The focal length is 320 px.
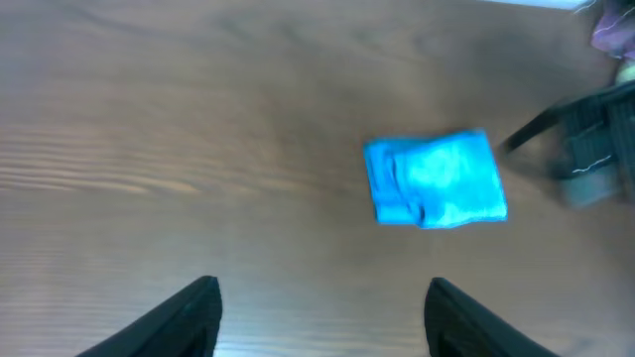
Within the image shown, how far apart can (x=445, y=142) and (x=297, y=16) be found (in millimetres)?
282

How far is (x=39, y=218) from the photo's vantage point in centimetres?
35.0

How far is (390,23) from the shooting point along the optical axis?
0.492 m

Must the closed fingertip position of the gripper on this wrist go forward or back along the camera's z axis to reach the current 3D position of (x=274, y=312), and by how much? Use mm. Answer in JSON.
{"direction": "forward", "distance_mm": 259}

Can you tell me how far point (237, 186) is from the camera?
0.389 meters

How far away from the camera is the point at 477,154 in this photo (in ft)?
1.317

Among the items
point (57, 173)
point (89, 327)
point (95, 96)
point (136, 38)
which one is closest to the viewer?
point (89, 327)

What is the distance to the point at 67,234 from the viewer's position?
1.145 ft

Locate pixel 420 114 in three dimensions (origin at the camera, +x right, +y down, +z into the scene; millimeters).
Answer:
(140, -90, 452)

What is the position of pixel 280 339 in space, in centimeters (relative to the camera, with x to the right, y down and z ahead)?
(-4.3, 17.4, 34.7)

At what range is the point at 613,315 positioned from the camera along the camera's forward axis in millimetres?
403

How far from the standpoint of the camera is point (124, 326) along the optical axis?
13.05 inches

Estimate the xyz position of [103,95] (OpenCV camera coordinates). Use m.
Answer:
(-0.272, -0.104, 0.400)

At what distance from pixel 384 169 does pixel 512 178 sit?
0.190 m

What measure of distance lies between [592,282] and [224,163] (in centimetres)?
49.4

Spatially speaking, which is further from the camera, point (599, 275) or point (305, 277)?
point (599, 275)

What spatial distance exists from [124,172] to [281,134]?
191 mm

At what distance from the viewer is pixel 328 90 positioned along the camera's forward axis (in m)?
0.443

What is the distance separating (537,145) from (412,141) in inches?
7.60

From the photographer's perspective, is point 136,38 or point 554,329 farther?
point 136,38

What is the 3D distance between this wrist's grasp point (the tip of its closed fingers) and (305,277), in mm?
285

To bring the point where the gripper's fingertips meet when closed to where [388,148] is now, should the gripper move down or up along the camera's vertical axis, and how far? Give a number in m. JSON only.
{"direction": "up", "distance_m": 0.073}

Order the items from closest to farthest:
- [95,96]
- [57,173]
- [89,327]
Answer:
1. [89,327]
2. [57,173]
3. [95,96]

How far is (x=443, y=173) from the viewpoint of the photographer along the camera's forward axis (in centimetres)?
39.4

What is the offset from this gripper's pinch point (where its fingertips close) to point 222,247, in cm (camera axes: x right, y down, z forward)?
(-11.0, 4.4, 27.1)

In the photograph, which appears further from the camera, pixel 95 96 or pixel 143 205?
pixel 95 96

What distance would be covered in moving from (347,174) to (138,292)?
10.69 inches
